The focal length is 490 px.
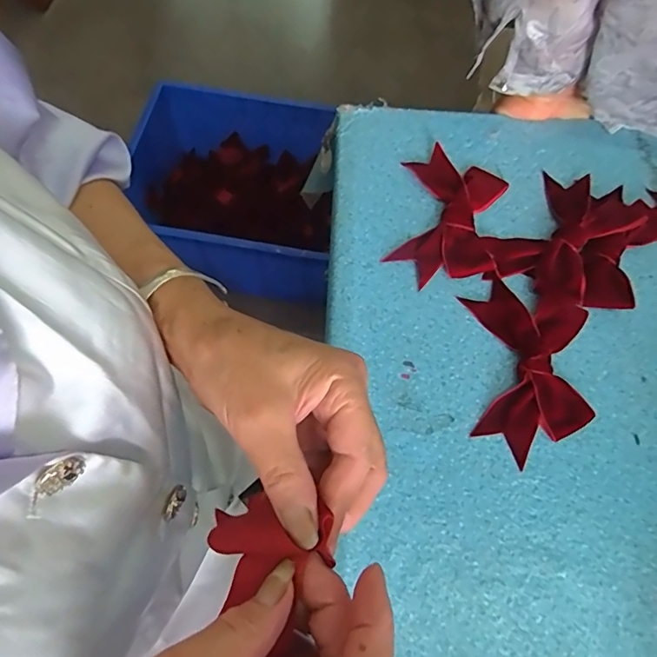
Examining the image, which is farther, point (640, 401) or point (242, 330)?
point (640, 401)

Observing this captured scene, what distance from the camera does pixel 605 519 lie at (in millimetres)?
347

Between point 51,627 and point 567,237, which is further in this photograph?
point 567,237

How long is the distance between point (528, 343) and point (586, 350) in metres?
0.053

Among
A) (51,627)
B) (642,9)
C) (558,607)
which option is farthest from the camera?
(642,9)

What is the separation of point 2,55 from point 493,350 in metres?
0.361

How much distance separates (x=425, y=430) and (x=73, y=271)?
10.26 inches

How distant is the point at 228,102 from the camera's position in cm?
121.2

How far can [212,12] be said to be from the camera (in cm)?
187.0

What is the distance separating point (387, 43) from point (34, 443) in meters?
1.973

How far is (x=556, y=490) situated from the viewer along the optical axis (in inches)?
13.97

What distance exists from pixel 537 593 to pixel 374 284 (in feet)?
0.827

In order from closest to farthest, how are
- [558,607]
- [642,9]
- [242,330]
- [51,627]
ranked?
[51,627]
[242,330]
[558,607]
[642,9]

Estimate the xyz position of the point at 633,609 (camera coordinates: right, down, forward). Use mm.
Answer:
(199, 184, 324)

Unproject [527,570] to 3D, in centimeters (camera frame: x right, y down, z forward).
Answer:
(13.4, 16.3, 33.3)

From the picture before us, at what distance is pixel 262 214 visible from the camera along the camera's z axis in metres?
1.270

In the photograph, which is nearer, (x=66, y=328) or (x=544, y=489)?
(x=66, y=328)

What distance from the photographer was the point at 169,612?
299 mm

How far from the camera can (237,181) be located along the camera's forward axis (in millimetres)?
1310

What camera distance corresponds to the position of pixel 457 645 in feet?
1.029

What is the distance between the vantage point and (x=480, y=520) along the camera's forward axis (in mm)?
346

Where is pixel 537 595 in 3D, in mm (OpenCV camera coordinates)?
(138, 176, 326)

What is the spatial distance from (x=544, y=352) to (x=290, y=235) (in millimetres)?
928
